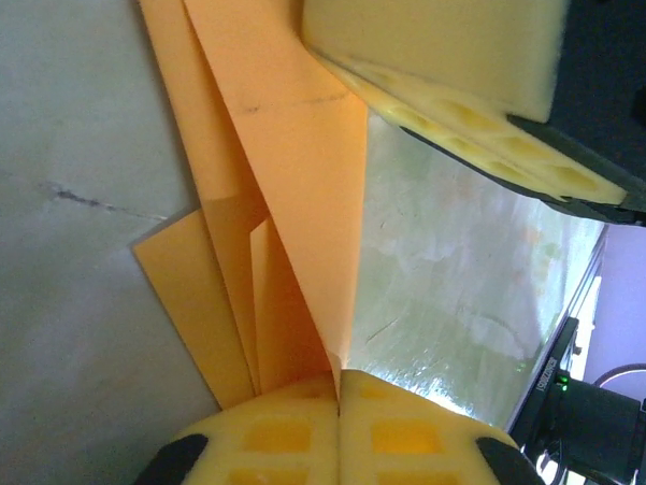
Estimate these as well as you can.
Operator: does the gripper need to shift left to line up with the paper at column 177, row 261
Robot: Yes.
